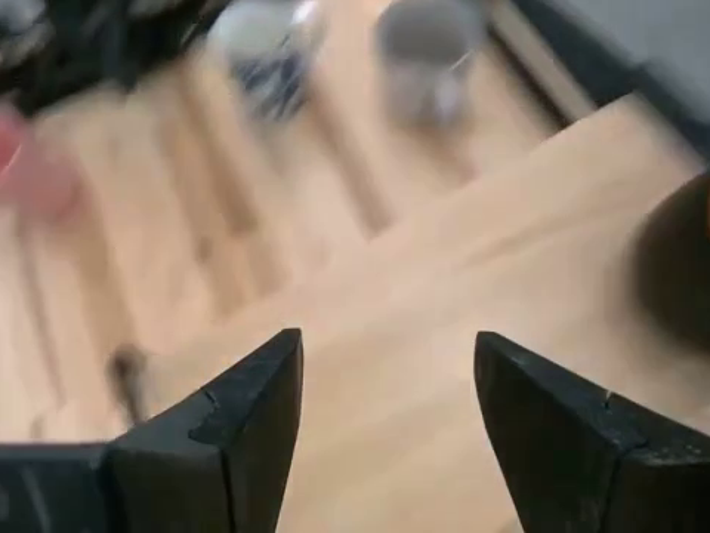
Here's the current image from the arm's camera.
**I'd like the distance from the camera to pixel (401,165). Answer in mm.**
I'd estimate 529 millimeters.

**which is deeper pixel (56,138) or pixel (89,350)**
Pixel (56,138) is the more distant one.

**Say the depth of pixel (664,332). Answer in mm.**
Depth: 311 millimeters.

**Along the viewing direction, how far away is pixel (49,111), in mm?**
It's roughly 625 millimeters from the lens.

